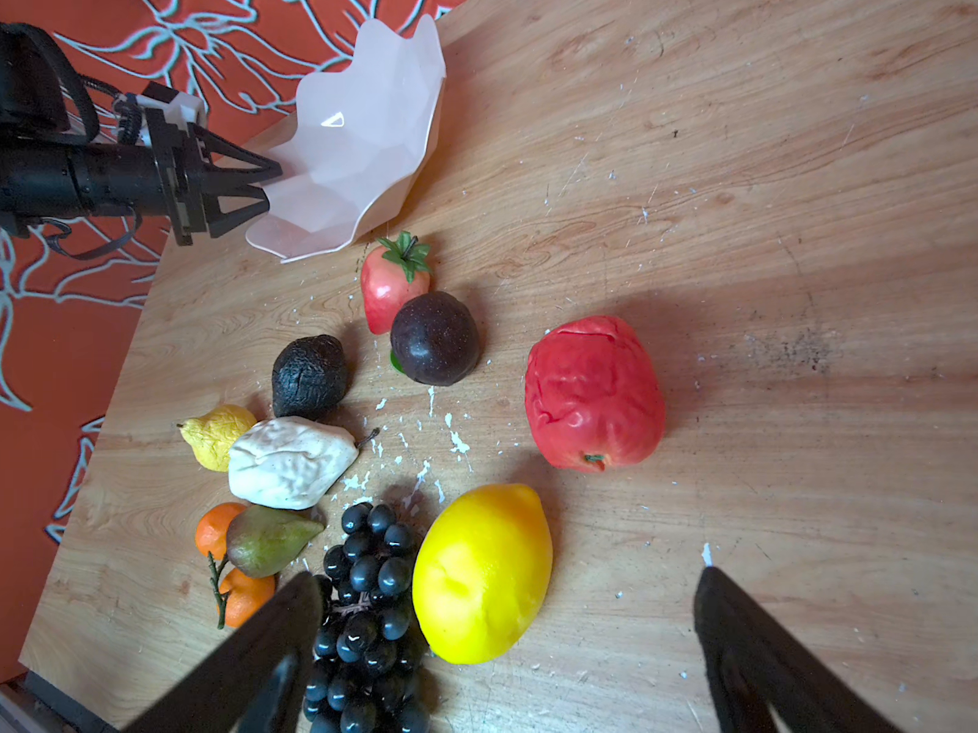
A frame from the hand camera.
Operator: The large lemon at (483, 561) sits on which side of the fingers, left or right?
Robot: left
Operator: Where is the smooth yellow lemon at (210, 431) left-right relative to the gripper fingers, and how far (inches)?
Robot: left 10.9 inches
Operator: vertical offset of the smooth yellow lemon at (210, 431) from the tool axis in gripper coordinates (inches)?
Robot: down 5.4 inches
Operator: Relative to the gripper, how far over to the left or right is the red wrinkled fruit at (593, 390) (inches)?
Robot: right 1.4 inches
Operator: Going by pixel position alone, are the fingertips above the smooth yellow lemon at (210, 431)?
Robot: no
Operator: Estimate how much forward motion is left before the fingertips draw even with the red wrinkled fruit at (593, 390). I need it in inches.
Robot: 3.8 inches
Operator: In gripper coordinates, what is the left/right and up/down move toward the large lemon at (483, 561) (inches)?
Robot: left 0.5 inches, then down 3.2 inches
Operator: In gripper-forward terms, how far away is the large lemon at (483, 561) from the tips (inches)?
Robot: 2.9 inches
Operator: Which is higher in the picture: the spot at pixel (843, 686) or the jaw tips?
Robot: the jaw tips
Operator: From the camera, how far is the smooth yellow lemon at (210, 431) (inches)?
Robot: 14.8 inches
